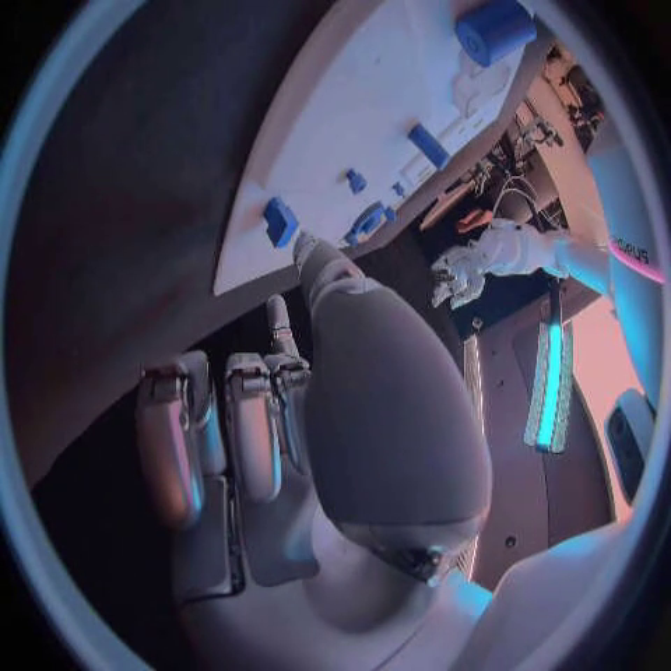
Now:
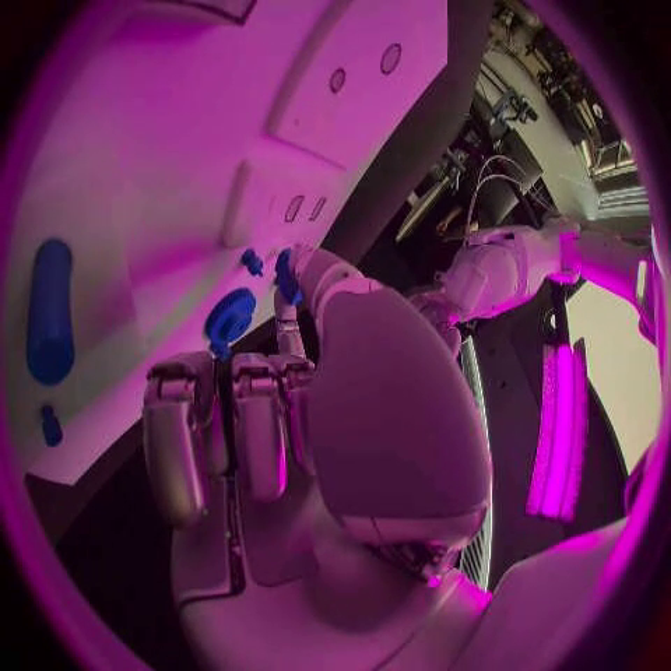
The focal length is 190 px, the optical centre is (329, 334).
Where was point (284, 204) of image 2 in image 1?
[419, 169]
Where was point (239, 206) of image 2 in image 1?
[417, 161]
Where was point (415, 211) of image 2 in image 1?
[441, 205]
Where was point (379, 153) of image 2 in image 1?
[451, 158]
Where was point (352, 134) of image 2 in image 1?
[450, 148]
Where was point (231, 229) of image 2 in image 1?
[408, 169]
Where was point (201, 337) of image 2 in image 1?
[350, 224]
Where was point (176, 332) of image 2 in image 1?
[357, 207]
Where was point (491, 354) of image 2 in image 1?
[493, 354]
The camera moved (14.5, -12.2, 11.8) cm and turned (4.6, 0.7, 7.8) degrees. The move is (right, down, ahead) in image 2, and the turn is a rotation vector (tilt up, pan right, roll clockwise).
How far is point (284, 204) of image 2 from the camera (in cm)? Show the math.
Same point in image 1: (419, 169)
Lens distortion: too large to triangulate
Depth ≈ 13.4 cm
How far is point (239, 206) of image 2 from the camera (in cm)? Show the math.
Same point in image 1: (417, 161)
Lens distortion: too large to triangulate
Depth ≈ 9.8 cm
